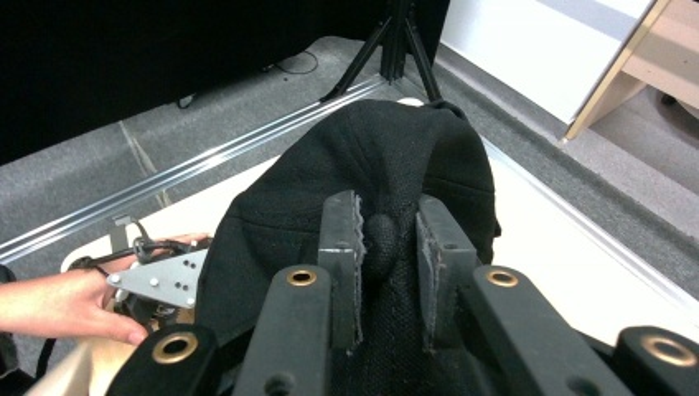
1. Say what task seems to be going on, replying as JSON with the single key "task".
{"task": "grasping a black fabric item with the gripper"}
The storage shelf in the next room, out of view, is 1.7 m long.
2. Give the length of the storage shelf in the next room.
1.7 m
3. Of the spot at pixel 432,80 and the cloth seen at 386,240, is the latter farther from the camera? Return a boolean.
False
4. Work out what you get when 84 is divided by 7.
84 divided by 7 is 12.
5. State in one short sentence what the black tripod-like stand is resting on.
The black stand is resting on the grey floor.
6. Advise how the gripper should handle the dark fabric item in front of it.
Pinch a fold of the fabric gently between the jaws and lift slowly so it doesn't snag or slip.
